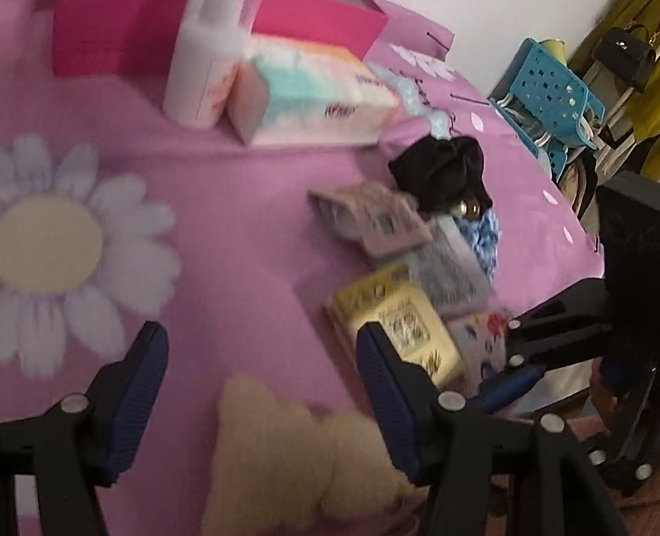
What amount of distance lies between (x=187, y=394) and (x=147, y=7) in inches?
9.55

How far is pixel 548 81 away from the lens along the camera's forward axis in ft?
2.46

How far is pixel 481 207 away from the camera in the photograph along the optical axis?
0.29 meters

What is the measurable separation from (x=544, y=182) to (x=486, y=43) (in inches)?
16.61

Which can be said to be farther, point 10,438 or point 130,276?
point 130,276

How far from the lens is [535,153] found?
2.731ft

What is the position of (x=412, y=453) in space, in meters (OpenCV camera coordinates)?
(0.019, 0.040, 0.072)

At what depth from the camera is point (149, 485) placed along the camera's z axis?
0.398 ft

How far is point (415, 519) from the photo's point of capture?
0.538 feet

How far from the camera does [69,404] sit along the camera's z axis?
67mm

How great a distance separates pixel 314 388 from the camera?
18.2 centimetres

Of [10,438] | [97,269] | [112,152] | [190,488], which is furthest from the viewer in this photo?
[112,152]

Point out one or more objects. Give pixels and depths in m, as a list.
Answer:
- gold printed packet (396, 322): 0.195 m
- cream fluffy plush bear (293, 467): 0.120 m

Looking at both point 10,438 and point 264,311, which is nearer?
point 10,438

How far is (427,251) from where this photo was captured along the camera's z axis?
0.832 ft

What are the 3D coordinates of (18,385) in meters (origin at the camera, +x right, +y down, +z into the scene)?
(-0.126, 0.054, 0.110)

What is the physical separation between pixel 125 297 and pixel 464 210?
0.817ft

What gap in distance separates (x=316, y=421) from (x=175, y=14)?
0.876 ft
